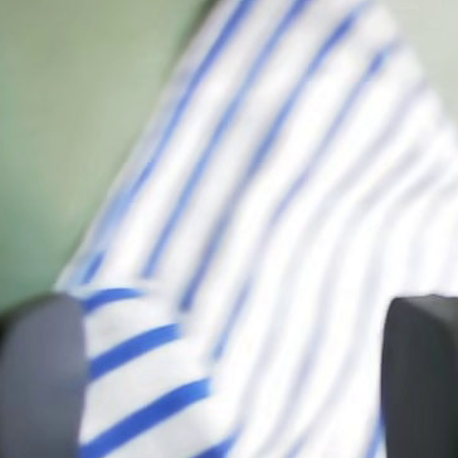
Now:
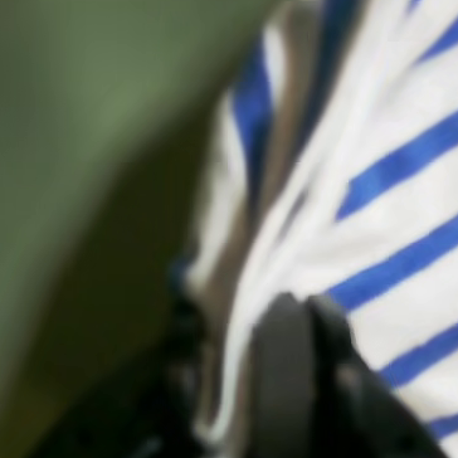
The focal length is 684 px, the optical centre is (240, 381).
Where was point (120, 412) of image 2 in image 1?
on the gripper
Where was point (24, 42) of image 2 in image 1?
out of view
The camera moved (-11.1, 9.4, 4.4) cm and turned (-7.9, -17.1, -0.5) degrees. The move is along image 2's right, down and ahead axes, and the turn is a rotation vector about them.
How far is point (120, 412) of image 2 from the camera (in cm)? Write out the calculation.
In image 1: it moves with the camera, so can't triangulate
Depth ≈ 8.9 cm
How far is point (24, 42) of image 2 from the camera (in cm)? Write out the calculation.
In image 1: out of view, so can't triangulate
Depth ≈ 13.0 cm
